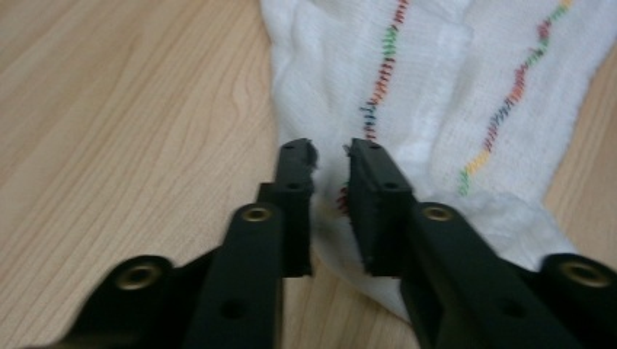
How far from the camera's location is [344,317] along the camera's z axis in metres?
0.11

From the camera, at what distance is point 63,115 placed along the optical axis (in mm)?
157

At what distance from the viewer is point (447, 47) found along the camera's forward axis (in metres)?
0.12

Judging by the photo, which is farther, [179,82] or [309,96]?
[179,82]

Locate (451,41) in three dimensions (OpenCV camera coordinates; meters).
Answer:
(0.056, -0.052, 0.123)

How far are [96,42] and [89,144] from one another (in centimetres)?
6.6

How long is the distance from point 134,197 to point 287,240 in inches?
3.51

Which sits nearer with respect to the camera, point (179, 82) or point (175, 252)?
point (175, 252)

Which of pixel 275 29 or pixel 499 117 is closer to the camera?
pixel 499 117

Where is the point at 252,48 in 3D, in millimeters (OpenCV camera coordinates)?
(-29, -65, 163)

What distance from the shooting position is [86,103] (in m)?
0.16

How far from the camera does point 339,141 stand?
0.393ft

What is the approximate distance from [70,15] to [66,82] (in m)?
0.05

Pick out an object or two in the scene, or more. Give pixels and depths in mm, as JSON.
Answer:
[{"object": "cloth", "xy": [444, 87], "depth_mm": 122}]

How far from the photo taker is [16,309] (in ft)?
0.40

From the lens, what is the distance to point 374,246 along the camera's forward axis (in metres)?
0.08

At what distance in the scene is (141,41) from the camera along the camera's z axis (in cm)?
17.2

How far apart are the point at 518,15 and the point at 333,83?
4.24 inches
